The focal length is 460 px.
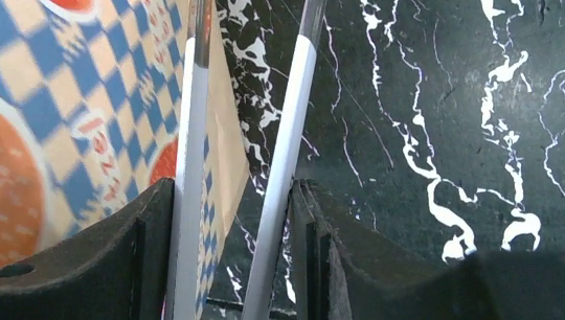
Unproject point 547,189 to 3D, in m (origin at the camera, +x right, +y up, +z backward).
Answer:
(0.155, -0.017, -0.275)

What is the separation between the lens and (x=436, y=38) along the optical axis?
26.5 cm

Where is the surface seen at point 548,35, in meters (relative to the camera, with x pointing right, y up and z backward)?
(0.139, 0.065, -0.239)

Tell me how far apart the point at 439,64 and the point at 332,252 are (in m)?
0.21

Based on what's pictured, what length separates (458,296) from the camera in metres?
0.04

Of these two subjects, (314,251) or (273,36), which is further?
(273,36)

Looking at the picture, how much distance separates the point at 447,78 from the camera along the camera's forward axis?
0.896ft

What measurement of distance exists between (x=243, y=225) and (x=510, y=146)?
8.98 inches

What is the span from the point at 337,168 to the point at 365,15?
0.372 feet

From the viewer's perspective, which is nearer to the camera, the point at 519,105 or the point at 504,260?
the point at 504,260

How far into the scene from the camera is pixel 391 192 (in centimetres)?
32.5

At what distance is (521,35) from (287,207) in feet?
0.60

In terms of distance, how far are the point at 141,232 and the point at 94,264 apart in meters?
0.03

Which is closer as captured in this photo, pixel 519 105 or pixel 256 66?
pixel 519 105

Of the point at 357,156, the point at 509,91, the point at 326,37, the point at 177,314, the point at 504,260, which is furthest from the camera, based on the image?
the point at 357,156

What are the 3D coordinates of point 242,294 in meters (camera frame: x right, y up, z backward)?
(-0.041, -0.133, -0.457)

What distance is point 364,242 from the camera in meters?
0.09

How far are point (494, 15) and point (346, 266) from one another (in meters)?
0.22

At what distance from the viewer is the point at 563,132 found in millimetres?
257

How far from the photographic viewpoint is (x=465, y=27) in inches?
10.07

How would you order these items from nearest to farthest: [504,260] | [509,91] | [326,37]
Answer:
1. [504,260]
2. [509,91]
3. [326,37]

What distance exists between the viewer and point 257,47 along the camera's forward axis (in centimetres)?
32.4

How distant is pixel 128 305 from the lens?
9.4 centimetres
